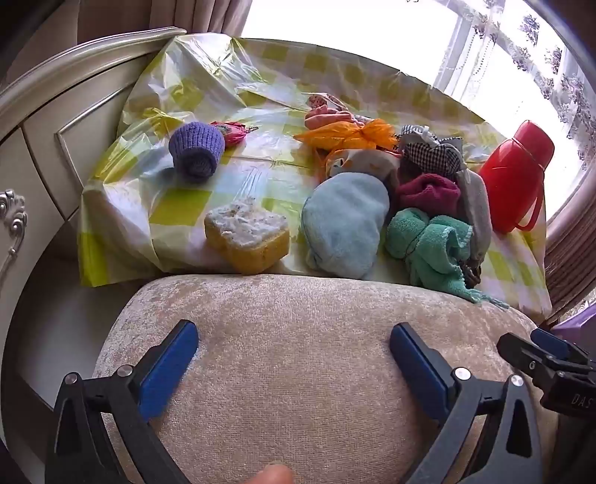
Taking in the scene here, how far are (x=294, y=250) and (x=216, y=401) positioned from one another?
14.2cm

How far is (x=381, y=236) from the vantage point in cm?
22.3

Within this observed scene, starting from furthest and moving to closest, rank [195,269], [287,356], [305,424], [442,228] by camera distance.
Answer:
1. [195,269]
2. [442,228]
3. [287,356]
4. [305,424]

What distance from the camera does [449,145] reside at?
0.615ft

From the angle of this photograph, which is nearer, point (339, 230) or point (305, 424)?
point (305, 424)

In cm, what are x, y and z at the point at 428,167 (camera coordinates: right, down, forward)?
(14.7, -9.7, 20.4)

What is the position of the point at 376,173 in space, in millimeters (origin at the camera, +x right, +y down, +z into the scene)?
(93, -94, 234)

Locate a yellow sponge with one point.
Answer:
(247,236)

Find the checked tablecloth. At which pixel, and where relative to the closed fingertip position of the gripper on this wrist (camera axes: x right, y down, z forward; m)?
(179, 209), offset (-0.117, -0.084, 0.082)

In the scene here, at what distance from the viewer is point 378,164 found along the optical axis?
0.230m

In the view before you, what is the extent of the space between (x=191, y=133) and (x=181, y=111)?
138 millimetres

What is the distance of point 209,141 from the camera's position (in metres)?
0.220

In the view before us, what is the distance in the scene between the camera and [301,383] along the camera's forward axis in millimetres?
95

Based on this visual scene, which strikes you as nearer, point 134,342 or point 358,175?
point 134,342

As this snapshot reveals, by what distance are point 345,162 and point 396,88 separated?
1.643ft

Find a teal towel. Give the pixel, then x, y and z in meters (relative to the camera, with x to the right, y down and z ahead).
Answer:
(428, 246), at (0.112, -0.009, 0.168)

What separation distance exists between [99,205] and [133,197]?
0.039 meters

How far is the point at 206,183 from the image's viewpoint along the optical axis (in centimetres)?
24.1

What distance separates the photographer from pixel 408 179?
23.0 cm

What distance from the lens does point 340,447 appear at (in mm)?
72

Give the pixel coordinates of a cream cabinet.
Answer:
[56,122]

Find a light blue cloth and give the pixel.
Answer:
[344,231]

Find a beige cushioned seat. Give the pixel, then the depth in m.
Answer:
[298,327], 0.118 m
